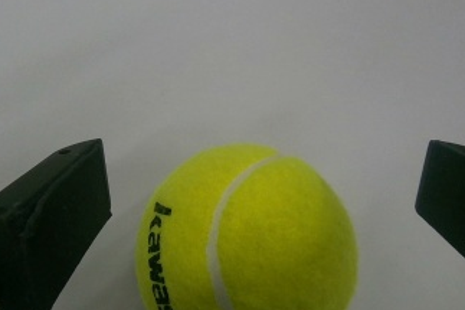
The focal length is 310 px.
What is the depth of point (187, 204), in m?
0.079
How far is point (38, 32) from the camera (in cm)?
15.9
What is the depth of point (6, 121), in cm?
13.7
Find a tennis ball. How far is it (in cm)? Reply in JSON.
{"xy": [246, 245], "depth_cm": 7.1}
